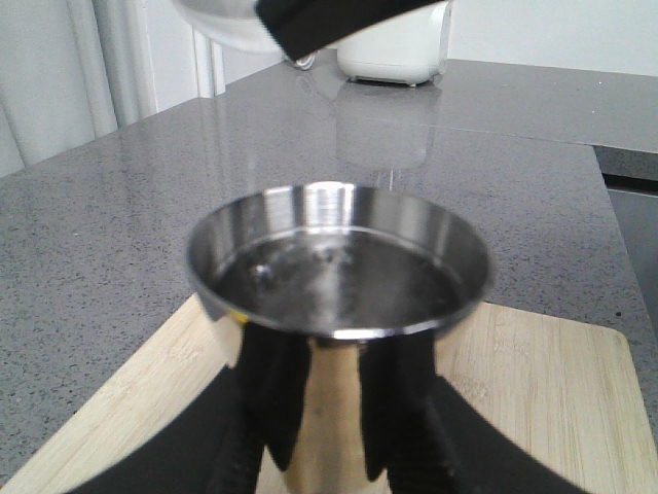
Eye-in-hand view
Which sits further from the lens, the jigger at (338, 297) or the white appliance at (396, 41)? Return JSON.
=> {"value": "white appliance"}
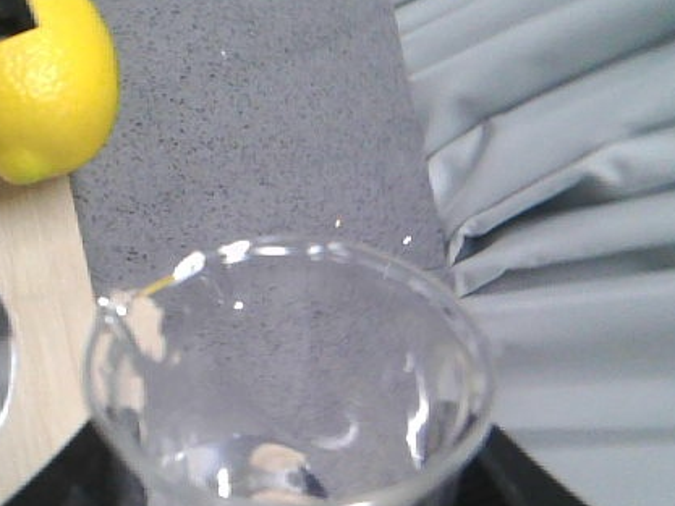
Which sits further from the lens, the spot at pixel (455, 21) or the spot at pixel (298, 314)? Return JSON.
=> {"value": "spot at pixel (455, 21)"}
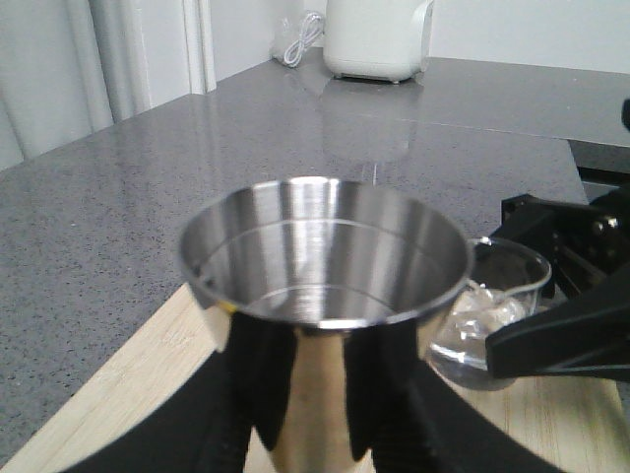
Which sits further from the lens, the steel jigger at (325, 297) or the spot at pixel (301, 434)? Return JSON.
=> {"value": "steel jigger at (325, 297)"}
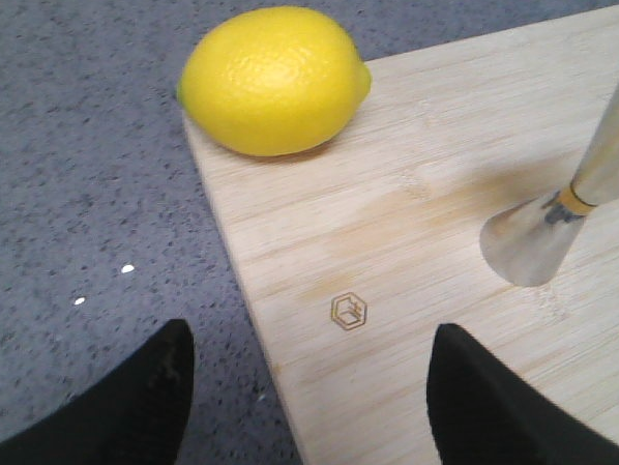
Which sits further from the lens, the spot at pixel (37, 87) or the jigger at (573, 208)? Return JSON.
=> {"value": "spot at pixel (37, 87)"}
